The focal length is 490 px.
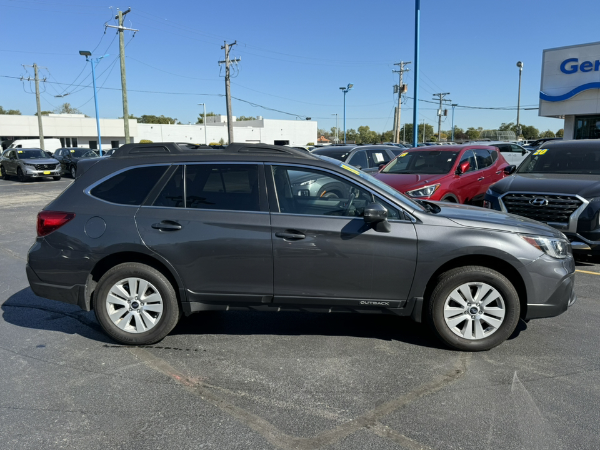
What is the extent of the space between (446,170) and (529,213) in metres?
2.82

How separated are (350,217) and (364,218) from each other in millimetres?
170

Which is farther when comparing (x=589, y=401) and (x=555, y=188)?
(x=555, y=188)

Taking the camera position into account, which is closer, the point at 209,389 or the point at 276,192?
the point at 209,389

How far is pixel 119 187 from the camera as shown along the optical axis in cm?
445

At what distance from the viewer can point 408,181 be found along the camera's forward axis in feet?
31.2

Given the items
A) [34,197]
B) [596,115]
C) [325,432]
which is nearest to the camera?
[325,432]

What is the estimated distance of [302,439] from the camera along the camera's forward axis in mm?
2998

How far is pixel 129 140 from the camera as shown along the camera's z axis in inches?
1109

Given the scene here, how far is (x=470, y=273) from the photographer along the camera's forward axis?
4102mm

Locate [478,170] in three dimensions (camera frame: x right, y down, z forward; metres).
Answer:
(3.96, -1.22, 10.79)

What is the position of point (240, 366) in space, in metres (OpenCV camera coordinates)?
(-0.49, 1.17, 4.01)

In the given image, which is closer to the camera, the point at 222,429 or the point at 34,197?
the point at 222,429

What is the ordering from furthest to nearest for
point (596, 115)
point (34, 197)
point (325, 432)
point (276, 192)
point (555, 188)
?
point (596, 115) > point (34, 197) > point (555, 188) > point (276, 192) > point (325, 432)

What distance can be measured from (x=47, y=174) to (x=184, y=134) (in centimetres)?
4912

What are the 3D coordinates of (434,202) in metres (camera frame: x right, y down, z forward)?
(1.44, -0.24, 5.19)

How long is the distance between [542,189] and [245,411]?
5.99m

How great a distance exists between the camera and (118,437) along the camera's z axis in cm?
304

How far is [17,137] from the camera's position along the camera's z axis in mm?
59875

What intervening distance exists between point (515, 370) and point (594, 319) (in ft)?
5.65

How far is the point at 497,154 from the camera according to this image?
1184cm

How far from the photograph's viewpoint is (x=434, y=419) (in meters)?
3.20

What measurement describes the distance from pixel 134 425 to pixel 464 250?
9.34 feet
